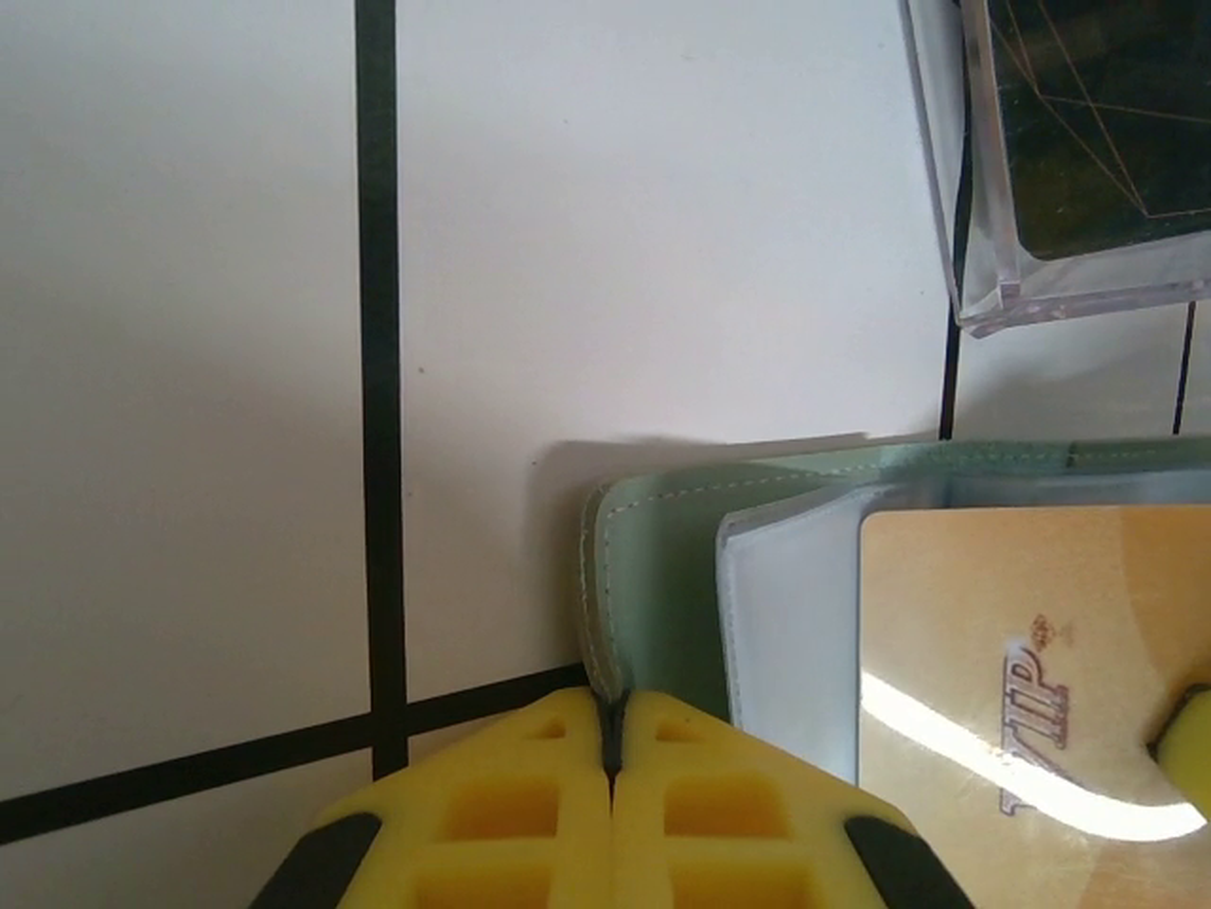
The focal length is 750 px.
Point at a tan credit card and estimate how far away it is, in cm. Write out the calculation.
Location: (1035, 635)
Edges: (863, 707), (1168, 707)
Size in pixels = 1168 - 863 = 305 px
True size ≈ 4.6 cm
Depth = focal length × true size / size in pixels = 750 × 4.6 / 305 = 11.3 cm
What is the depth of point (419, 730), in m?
0.08
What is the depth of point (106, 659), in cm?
6.6
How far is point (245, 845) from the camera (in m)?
0.07
